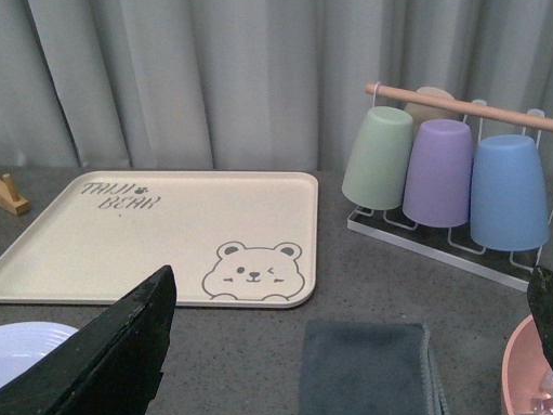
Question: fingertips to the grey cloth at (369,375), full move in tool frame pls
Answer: right by 4.4 centimetres, down by 26.5 centimetres, forward by 16.4 centimetres

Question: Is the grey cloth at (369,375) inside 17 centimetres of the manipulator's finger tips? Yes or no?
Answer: no

